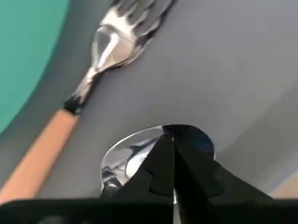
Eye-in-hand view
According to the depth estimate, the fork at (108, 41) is 11.7 centimetres from the camera.
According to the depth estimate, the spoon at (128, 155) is 13.1 centimetres from the camera.
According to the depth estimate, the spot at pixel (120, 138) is 13.0 centimetres from the camera.
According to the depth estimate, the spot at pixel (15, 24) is 10.4 centimetres from the camera.
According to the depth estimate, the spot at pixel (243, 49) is 12.0 centimetres from the camera.
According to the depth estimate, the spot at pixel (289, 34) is 11.9 centimetres from the camera.
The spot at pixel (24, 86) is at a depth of 10.7 centimetres.
